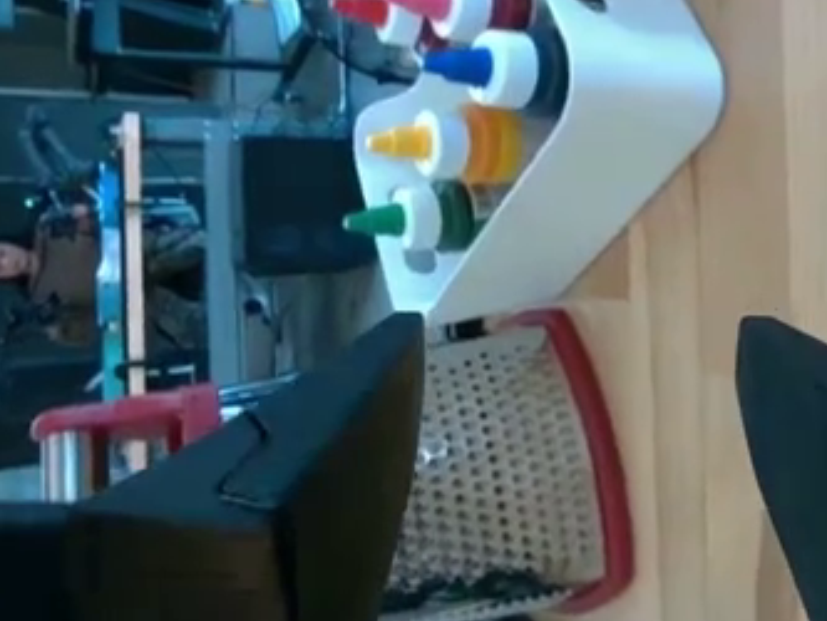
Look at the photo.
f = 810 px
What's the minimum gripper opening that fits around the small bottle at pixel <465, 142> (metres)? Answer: 0.025 m
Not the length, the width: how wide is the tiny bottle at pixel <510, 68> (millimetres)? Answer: 26 mm
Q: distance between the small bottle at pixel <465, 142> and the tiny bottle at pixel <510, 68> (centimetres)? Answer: 5.5 cm
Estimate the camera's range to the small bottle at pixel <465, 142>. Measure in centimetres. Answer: 33.0 cm
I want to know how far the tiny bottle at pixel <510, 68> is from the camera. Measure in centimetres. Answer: 28.3 cm
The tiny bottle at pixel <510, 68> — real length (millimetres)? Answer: 48 mm
